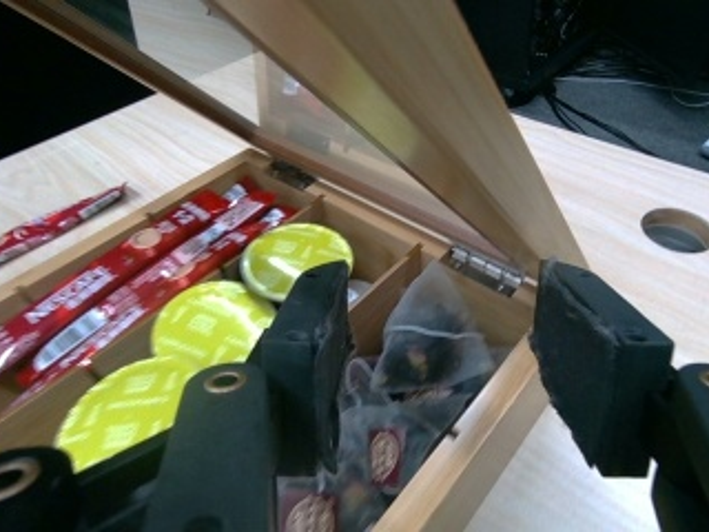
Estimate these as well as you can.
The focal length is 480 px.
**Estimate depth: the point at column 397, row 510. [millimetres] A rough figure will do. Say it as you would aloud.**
One hundred fifty millimetres.

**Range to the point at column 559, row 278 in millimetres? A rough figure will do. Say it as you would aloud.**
Eighty-three millimetres.

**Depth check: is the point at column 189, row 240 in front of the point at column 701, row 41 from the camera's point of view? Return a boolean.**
True

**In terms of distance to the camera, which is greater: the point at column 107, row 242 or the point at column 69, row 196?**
The point at column 69, row 196.

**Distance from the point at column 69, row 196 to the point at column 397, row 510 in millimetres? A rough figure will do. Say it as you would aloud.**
Four hundred eighteen millimetres.

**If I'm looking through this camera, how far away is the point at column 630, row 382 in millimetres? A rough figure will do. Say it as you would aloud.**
Sixty-five millimetres.

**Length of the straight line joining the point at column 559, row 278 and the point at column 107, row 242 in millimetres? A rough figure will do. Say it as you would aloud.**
Two hundred fifty millimetres.

